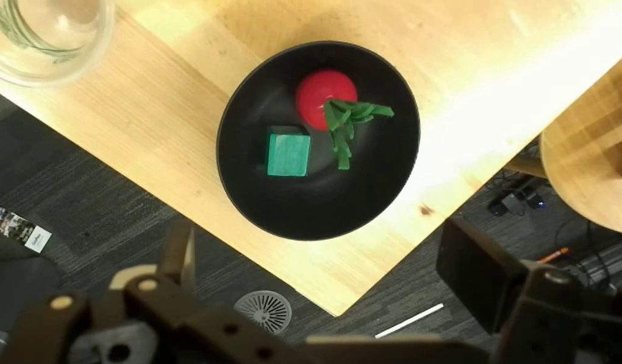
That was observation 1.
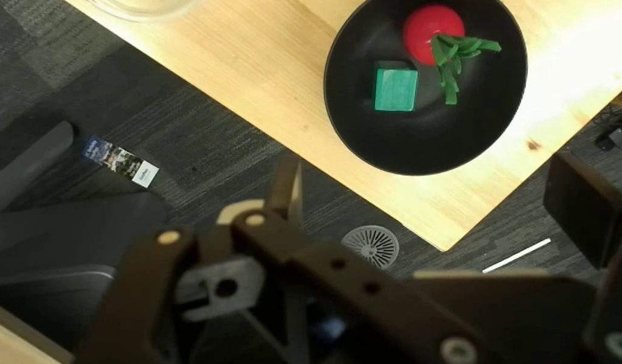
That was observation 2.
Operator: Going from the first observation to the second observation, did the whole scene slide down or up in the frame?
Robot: Up.
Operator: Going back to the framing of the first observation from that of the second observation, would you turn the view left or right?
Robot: Right.
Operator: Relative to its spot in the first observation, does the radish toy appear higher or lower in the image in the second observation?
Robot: Higher.
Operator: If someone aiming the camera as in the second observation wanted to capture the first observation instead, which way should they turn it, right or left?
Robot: Right.
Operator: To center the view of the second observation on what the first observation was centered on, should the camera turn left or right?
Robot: Right.
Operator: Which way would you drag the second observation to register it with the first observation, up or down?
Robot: Down.
